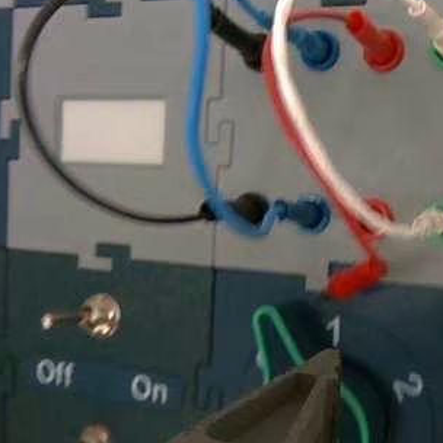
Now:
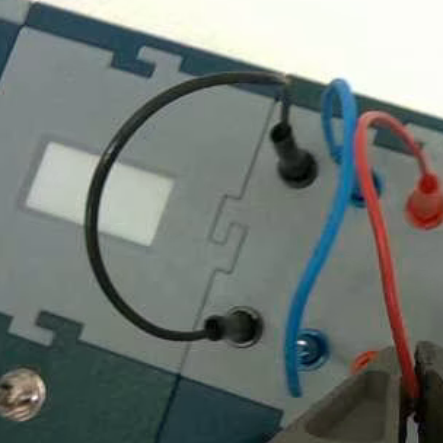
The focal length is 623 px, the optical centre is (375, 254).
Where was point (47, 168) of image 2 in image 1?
[68, 123]
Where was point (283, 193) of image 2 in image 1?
[254, 79]
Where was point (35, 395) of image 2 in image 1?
[111, 312]
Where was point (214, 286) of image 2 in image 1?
[221, 181]
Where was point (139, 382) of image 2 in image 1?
[185, 281]
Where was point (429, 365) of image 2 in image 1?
on the gripper
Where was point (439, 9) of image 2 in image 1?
out of view
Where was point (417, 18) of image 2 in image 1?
out of view
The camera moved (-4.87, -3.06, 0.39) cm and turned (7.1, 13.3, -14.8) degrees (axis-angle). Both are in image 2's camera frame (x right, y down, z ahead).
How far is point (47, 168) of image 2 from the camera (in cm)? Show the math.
Match in image 1: (68, 123)
Lens distortion: small
Without the rotation = (68, 123) rotated by (-7.1, -13.3, 14.8) degrees = (-82, 85)
Parallax in x = -82 - 47 = -129 px
Pixels from centre = -82 - 375 = -457 px
Depth = (focal length * move right - pixels from centre * move ahead) / parallax = (623 * (-4.87) - (-457) * 0.39) / (-129) = (-3034.01 - (-178.23)) / (-129) = -2855.78 / (-129) = 22.1 cm
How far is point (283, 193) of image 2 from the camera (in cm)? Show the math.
Match in image 1: (254, 79)
Lens distortion: small
Without the rotation = (254, 79) rotated by (-7.1, -13.3, 14.8) degrees = (144, 106)
Parallax in x = 144 - 283 = -139 px
Pixels from centre = 144 - 375 = -231 px
Depth = (focal length * move right - pixels from centre * move ahead) / parallax = (623 * (-4.87) - (-231) * 0.39) / (-139) = (-3034.01 - (-90.09)) / (-139) = -2943.92 / (-139) = 21.2 cm
